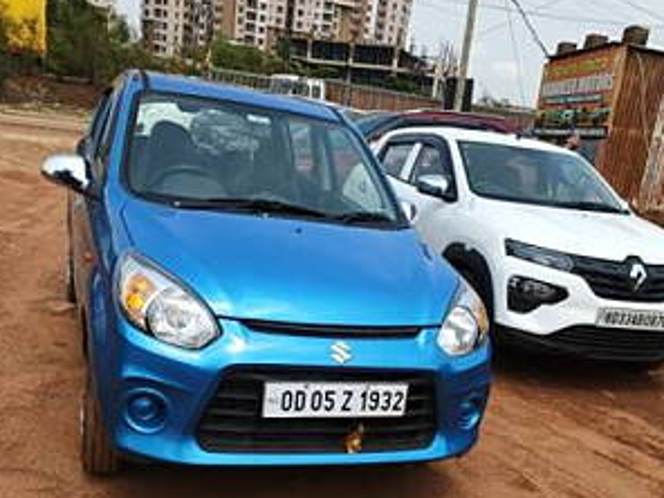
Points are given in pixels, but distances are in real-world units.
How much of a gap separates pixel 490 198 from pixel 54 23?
36016mm

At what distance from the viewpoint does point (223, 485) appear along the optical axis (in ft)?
9.49

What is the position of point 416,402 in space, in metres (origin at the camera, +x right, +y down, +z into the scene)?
(0.31, 0.57, 2.71)

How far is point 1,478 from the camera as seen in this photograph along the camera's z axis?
281 cm

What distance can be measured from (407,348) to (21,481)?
5.23 feet

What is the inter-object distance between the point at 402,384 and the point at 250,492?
79cm

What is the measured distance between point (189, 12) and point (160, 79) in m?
64.5

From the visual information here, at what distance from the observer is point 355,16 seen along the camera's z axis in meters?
69.5

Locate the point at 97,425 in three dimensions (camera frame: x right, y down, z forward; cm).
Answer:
(-87, 65, 268)

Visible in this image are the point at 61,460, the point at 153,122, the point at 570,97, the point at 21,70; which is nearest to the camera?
the point at 61,460

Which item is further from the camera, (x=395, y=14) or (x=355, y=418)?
(x=395, y=14)

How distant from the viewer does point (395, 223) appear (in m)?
3.63

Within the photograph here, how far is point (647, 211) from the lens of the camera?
11.7 meters

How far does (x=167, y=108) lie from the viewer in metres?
3.86

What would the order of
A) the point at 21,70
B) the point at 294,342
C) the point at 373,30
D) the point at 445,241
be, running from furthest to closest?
the point at 373,30, the point at 21,70, the point at 445,241, the point at 294,342

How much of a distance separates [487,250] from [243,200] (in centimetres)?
204

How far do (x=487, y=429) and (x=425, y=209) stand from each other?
87.2 inches

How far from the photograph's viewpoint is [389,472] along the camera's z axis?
3234 millimetres

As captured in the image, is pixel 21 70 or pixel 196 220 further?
pixel 21 70

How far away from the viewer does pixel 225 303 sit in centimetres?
252

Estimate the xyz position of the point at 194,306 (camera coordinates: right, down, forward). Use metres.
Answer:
(-0.46, 0.19, 2.51)

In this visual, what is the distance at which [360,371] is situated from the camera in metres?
2.56
